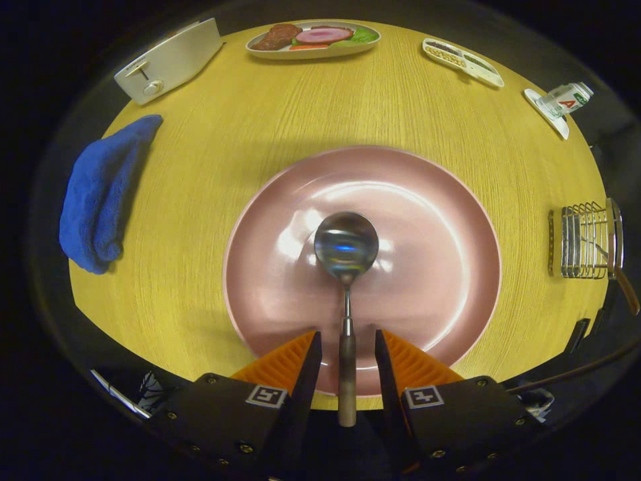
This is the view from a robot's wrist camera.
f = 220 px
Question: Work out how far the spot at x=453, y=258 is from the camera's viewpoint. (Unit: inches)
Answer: about 5.9 inches

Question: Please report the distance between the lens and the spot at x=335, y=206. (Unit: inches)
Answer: about 6.2 inches

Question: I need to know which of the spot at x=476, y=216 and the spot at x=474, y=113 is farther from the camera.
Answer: the spot at x=474, y=113

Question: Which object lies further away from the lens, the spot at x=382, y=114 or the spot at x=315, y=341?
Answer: the spot at x=382, y=114

